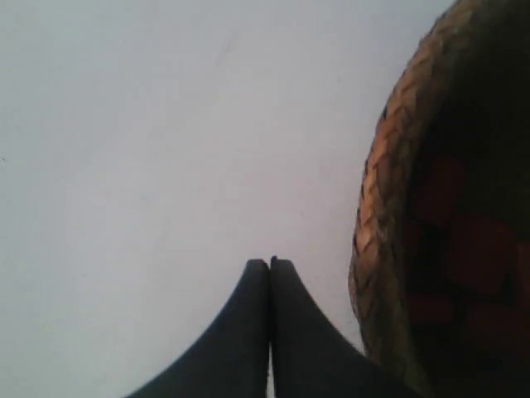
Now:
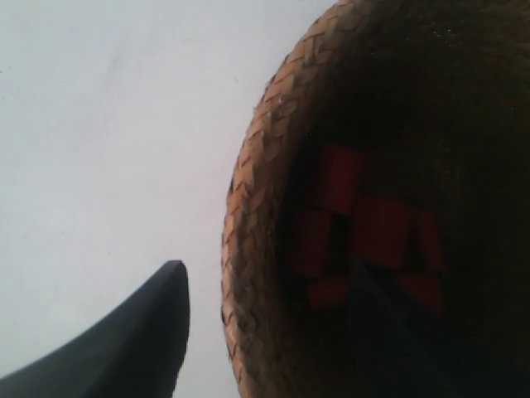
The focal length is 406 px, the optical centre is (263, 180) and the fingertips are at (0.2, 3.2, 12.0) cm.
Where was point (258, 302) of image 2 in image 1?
[397, 240]
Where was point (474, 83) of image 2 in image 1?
out of view
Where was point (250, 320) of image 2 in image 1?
[390, 253]
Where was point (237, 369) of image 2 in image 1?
[367, 302]
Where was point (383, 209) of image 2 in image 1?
[485, 229]
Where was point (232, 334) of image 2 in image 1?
[367, 263]
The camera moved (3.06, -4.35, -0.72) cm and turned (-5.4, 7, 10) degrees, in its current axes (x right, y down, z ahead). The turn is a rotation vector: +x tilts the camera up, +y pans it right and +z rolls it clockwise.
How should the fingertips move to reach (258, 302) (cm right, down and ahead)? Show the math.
Same point in image 1: (397, 240)
Lens distortion: small
With the camera's turn undone = (397, 240) rotated by (5.4, -7, -10) degrees = (348, 181)
Disparity in y = 181 - 302 = -121 px
Pixels from centre = 181 - 180 = 1 px
Depth = (focal length * move down - pixels from centre * move ahead) / disparity = (406 * (-4.35) - 1 * (-0.72)) / (-121) = (-1766.1 - (-0.72)) / (-121) = -1765.38 / (-121) = 14.6 cm
Right of the camera = (x - centre x) * depth / focal length = (258 - 263) * 14.6 / 406 = -0.2 cm
Down from the camera = (y - centre y) * depth / focal length = (302 - 180) * 14.6 / 406 = 4.4 cm
Offset = (right, down, depth) - fingertips = (-0.2, 4.4, 14.6) - (0.2, 3.2, 12.0) = (-0.4, 1.2, 2.6) cm
Would the fingertips close on that exact spot? no
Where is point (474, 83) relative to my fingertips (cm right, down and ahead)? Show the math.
Same point in image 1: out of view, so can't triangulate
Depth by eye: about 27.8 cm
Right of the camera: about 14.2 cm
Down from the camera: about -6.6 cm
Offset = (right, down, depth) - fingertips = (14.2, -6.6, 27.8) - (0.2, 3.2, 12.0) = (14.0, -9.8, 15.8) cm
Would the fingertips close on that exact spot? no
